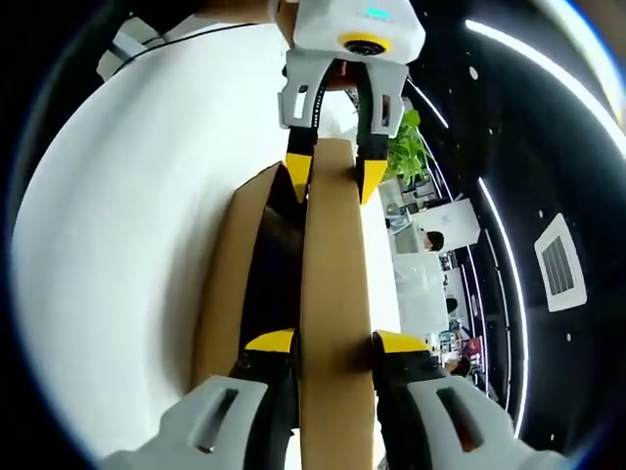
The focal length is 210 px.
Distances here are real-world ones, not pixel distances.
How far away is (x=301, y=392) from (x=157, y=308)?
16.1 cm

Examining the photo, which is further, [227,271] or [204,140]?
[204,140]

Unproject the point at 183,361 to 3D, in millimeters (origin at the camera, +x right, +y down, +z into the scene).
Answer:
(-146, 124, 143)

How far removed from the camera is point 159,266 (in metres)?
0.155

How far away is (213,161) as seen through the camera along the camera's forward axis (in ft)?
0.798

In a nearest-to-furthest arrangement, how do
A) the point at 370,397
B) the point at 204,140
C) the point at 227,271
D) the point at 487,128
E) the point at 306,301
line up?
the point at 370,397, the point at 306,301, the point at 227,271, the point at 204,140, the point at 487,128

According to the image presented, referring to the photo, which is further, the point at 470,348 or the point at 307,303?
the point at 470,348

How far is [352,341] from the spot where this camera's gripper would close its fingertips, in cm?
2.6

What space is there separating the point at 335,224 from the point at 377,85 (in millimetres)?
123

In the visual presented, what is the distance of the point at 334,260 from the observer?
0.428 ft

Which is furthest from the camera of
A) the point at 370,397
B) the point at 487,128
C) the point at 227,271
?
the point at 487,128

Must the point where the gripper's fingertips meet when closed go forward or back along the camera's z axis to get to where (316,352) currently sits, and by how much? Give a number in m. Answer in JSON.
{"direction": "back", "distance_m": 0.030}

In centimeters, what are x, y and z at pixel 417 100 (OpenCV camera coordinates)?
(241.0, -370.8, 420.5)

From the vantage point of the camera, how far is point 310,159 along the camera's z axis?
0.528 feet

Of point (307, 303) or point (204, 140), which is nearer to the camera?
point (307, 303)

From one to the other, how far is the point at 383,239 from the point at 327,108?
0.669m

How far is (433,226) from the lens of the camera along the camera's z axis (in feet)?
15.387

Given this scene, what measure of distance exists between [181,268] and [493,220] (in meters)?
4.882

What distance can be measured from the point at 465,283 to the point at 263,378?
565.2 centimetres

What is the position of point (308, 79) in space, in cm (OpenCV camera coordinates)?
(-1.4, -12.6, 12.7)

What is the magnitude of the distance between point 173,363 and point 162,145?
0.246 metres

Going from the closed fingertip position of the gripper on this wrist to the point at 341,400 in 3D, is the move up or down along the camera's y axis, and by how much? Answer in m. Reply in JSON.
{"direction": "down", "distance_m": 0.028}

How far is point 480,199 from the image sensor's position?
3.632 metres

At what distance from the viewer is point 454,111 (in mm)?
3067

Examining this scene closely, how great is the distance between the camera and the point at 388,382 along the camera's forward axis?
6.0cm

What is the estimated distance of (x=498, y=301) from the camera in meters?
3.421

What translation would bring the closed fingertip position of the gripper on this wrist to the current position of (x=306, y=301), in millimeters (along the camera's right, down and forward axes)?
(-23, -20, -12)
